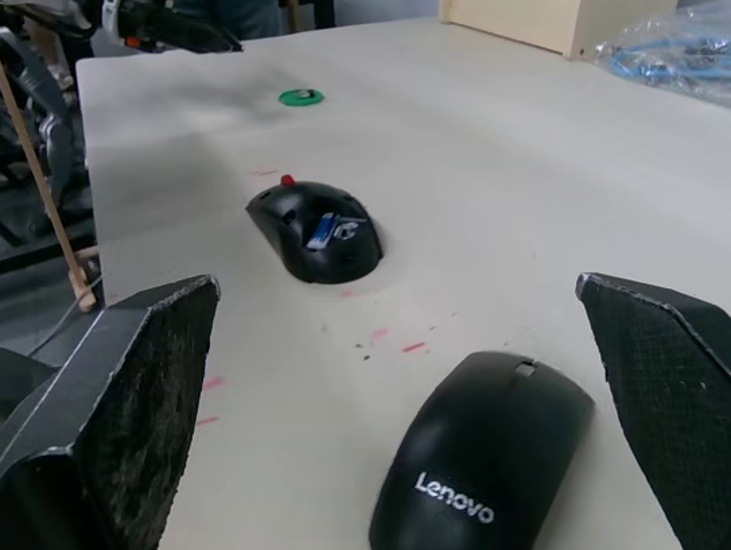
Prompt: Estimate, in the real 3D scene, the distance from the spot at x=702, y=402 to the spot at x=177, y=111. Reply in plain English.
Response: About 56.6 cm.

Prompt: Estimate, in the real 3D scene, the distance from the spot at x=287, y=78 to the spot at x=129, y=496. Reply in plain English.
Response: About 64.7 cm.

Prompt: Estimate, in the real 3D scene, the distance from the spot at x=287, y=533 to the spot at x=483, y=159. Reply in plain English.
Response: About 33.2 cm.

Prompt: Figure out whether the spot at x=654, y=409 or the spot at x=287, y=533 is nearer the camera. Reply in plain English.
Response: The nearer one is the spot at x=654, y=409.

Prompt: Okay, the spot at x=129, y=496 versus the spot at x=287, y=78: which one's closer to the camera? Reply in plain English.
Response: The spot at x=129, y=496.

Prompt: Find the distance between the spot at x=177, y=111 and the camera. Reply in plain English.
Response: Approximately 54.5 cm.

